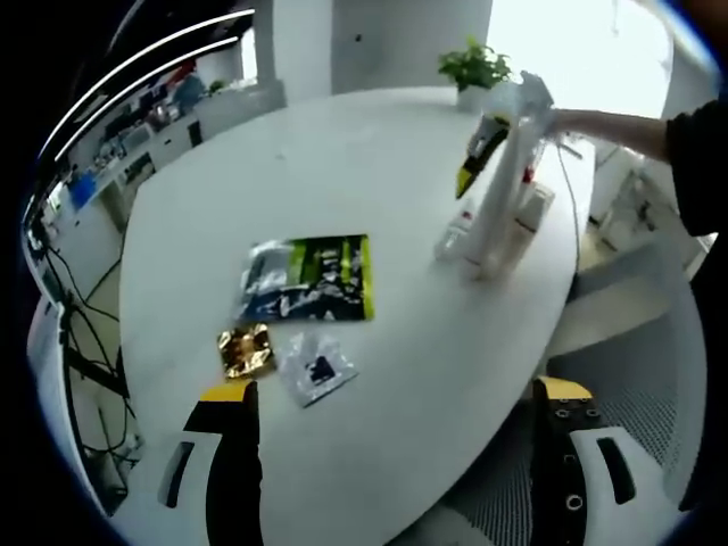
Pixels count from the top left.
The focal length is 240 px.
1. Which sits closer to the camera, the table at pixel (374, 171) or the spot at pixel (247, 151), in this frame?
table at pixel (374, 171)
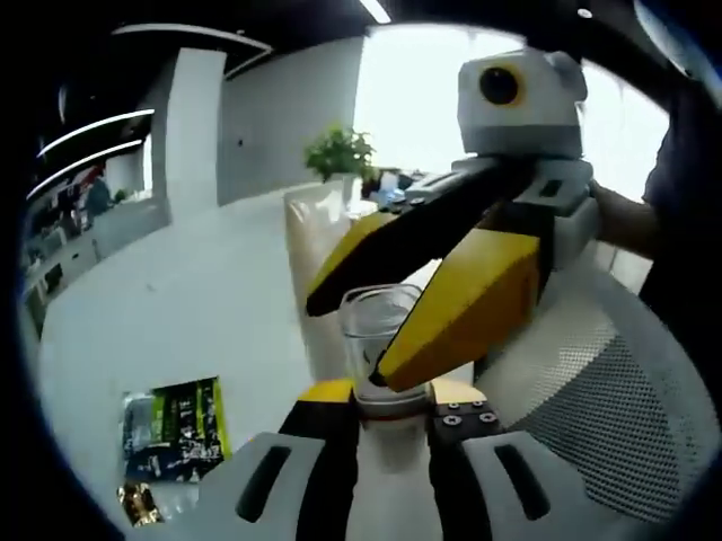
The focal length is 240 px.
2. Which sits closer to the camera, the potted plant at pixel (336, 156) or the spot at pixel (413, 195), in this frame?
spot at pixel (413, 195)
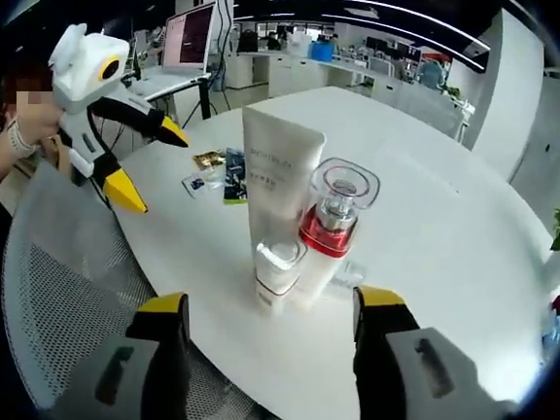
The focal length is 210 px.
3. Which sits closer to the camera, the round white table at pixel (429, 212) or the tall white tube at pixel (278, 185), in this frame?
tall white tube
